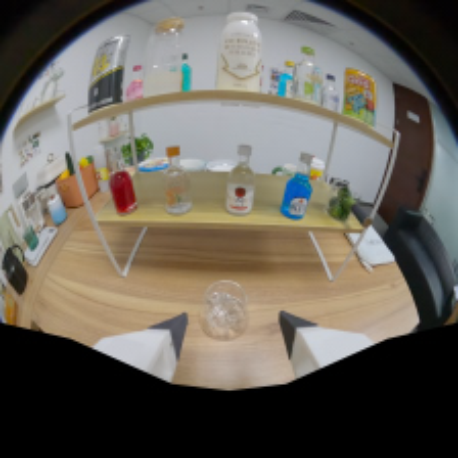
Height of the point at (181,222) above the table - 159 millimetres
